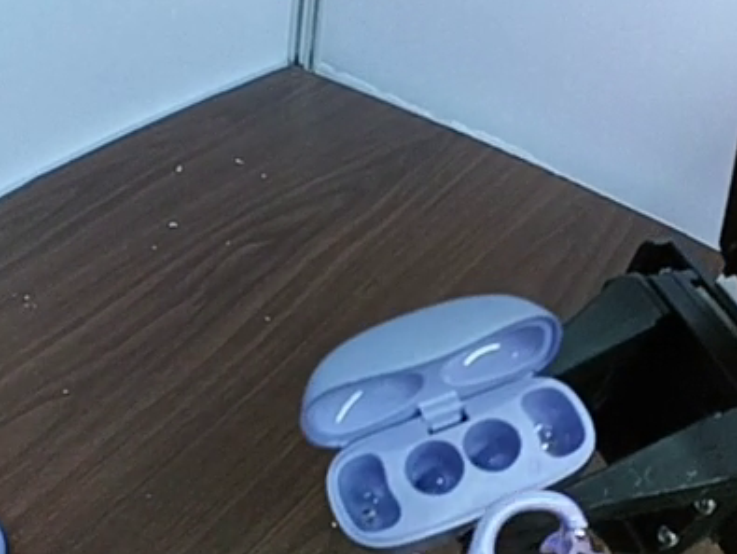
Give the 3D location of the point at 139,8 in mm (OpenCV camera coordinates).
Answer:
(-245, -272, 585)

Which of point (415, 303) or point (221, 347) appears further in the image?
point (415, 303)

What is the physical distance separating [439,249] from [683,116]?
30.4 cm

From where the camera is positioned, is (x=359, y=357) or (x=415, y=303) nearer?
(x=359, y=357)

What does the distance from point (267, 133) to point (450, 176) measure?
0.645 ft

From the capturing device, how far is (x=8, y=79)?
1.626 feet

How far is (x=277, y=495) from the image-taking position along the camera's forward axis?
337 millimetres

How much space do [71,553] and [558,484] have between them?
0.279m

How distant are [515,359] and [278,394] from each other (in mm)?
271

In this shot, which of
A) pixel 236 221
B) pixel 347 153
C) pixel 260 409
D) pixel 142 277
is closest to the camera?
pixel 260 409

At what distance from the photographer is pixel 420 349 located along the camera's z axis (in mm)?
134

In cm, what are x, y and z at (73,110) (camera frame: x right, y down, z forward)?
(-30.1, -16.3, 57.6)

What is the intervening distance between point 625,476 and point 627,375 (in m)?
0.051

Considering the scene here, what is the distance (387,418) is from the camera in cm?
14.0

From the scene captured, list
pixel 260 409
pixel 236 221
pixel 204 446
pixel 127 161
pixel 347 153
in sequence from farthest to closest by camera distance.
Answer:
pixel 347 153
pixel 127 161
pixel 236 221
pixel 260 409
pixel 204 446

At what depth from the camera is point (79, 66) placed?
557mm

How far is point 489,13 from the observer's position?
2.151 feet

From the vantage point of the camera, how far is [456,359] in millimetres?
135

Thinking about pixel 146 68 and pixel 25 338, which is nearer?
pixel 25 338

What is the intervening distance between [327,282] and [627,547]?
0.343 meters

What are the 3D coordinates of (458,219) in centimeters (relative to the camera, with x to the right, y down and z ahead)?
(8.0, -5.2, 55.5)

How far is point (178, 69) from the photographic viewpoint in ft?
2.201

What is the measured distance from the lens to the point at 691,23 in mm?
525
